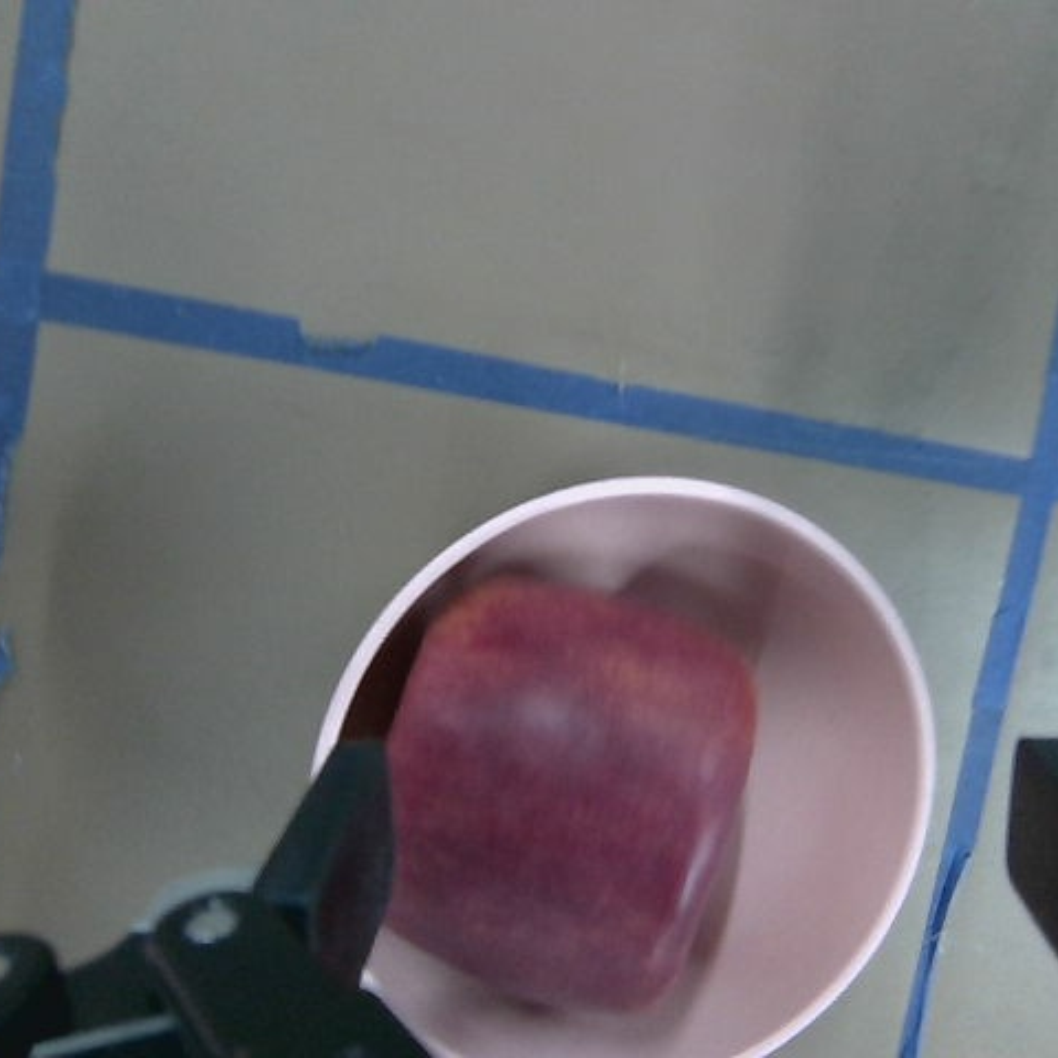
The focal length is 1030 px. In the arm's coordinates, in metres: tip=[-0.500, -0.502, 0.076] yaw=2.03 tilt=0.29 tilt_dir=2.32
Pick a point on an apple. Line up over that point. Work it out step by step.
Apple: pixel (571, 737)
Spot straight below the gripper: (635, 708)
Gap right in the picture ≈ -0.012 m
Gap up in the picture ≈ -0.004 m
Picture right, in the arm's axes = (cos(yaw), sin(yaw)) = (cos(2.03), sin(2.03)) = (-0.443, 0.896)
Picture up, in the arm's axes = (-sin(yaw), cos(yaw)) = (-0.896, -0.443)
Move = gap right × picture right + gap up × picture up = -0.012 × (-0.443, 0.896) + (-0.004) × (-0.896, -0.443) = (0.009, -0.009) m
Target = tip + move = (-0.500, -0.502) + (0.009, -0.009) = (-0.491, -0.511) m
Length of the move = √(0.009² + (-0.009)²) = 0.013 m
Lined up already (within 0.02 m)? 0.013 < 0.02, so yes
